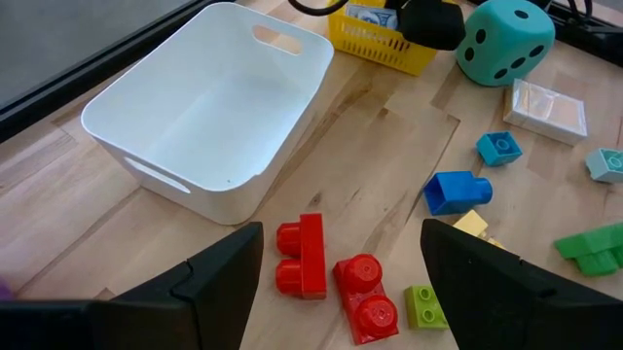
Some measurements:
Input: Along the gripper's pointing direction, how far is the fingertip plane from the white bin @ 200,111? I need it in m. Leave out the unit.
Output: 0.249
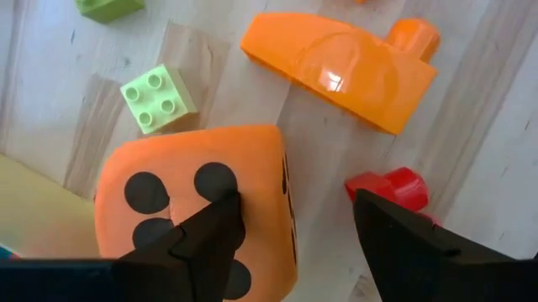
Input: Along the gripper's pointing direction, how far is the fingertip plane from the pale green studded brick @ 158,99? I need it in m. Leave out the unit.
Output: 0.061
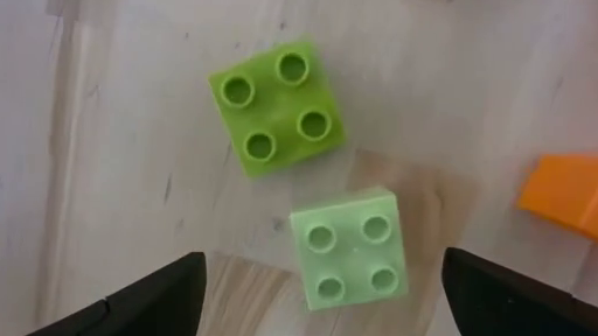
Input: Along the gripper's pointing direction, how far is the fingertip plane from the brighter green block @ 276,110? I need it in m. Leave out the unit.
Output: 0.011
